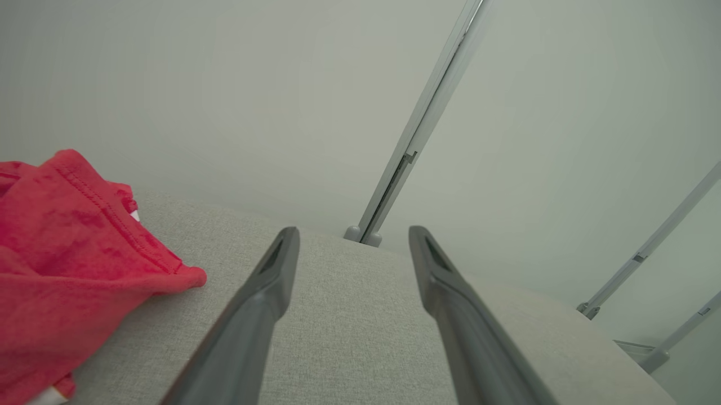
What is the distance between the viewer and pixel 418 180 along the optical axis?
0.78 metres

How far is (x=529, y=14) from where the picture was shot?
2.033 feet

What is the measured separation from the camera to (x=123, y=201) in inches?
9.77

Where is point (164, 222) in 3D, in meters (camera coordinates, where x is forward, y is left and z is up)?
(0.326, 0.236, -0.010)

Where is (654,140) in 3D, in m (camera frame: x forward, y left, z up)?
(0.824, -0.916, 0.231)

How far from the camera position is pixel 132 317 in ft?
0.70

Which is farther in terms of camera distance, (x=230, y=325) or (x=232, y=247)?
(x=232, y=247)

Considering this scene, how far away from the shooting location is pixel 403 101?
67.6 centimetres

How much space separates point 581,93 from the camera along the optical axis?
2.371 ft

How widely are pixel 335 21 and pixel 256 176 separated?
400 mm

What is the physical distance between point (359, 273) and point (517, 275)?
0.86 meters

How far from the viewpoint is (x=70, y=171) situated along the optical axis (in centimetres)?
17.3

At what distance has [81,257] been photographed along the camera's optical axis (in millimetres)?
179

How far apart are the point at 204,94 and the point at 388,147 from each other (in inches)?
17.55

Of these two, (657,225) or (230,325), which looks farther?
(657,225)

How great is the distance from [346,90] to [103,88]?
1.710ft

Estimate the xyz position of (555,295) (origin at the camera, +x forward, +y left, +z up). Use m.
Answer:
(1.098, -0.780, -0.326)

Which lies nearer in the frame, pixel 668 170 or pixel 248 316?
pixel 248 316

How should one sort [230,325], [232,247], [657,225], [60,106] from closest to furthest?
[230,325]
[232,247]
[60,106]
[657,225]

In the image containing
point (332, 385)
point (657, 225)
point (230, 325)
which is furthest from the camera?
point (657, 225)

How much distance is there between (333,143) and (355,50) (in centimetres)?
21.3

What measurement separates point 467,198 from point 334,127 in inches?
17.57

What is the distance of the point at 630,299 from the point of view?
1.13 metres
